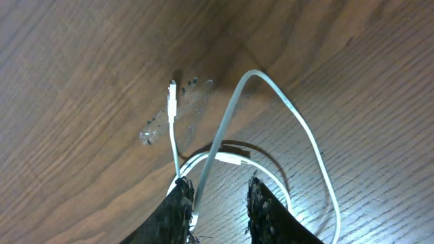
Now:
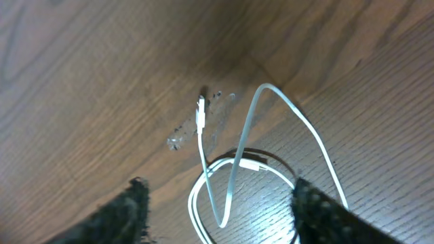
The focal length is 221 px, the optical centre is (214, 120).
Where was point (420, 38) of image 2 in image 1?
[417, 11]
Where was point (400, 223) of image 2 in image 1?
[390, 215]
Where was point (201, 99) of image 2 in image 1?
[174, 87]
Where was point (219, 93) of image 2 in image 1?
[195, 79]
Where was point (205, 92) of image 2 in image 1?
[178, 79]
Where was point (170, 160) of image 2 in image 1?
[144, 156]
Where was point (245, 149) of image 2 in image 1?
[224, 142]
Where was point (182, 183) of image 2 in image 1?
[158, 180]
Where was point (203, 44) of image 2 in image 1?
[174, 23]
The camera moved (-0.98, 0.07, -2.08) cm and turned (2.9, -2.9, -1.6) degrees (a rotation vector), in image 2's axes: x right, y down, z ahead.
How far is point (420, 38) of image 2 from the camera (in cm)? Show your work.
In image 1: (417, 11)
Lens distortion: small
Without the rotation = (417, 11) rotated by (-2.9, 2.9, 1.6) degrees = (436, 26)
Parallax in x = 436 − 420 = 16 px
Pixels from centre = 436 − 214 = 222 px
Depth = (focal length × move right − pixels from centre × move ahead) ÷ parallax = (221 × (-0.98) − 222 × (-2.08)) ÷ 16 = (-216.58 − (-461.76)) ÷ 16 = 245.18 ÷ 16 = 15.3 cm
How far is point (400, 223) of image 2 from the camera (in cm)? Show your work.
In image 1: (390, 215)
Lens distortion: small
Without the rotation = (390, 215) rotated by (-2.9, 2.9, 1.6) degrees = (411, 239)
Parallax in y = 239 − 223 = 16 px
Pixels from centre = 239 − 120 = 119 px
Depth = (focal length × move down − pixels from centre × move ahead) ÷ parallax = (221 × 0.07 − 119 × (-2.08)) ÷ 16 = (15.47 − (-247.52)) ÷ 16 = 262.99 ÷ 16 = 16.4 cm
